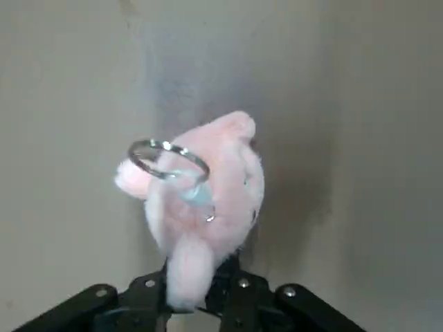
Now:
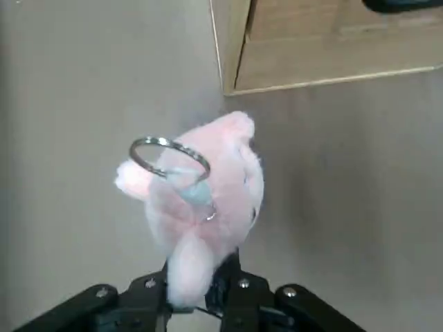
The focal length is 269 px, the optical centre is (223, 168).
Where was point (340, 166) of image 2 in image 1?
out of view
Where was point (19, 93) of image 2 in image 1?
out of view
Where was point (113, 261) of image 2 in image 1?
out of view
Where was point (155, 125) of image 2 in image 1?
out of view
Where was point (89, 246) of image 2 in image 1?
out of view
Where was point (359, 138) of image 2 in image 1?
out of view
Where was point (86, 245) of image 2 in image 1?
out of view
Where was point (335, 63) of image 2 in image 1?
out of view
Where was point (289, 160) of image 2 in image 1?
out of view
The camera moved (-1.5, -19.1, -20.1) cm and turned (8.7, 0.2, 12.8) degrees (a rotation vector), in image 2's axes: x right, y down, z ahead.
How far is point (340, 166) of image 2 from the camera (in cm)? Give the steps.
Match in image 1: out of view, so can't triangulate
Depth ≈ 40.9 cm
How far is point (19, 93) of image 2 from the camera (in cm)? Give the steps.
Match in image 1: out of view, so can't triangulate
Depth ≈ 40.0 cm
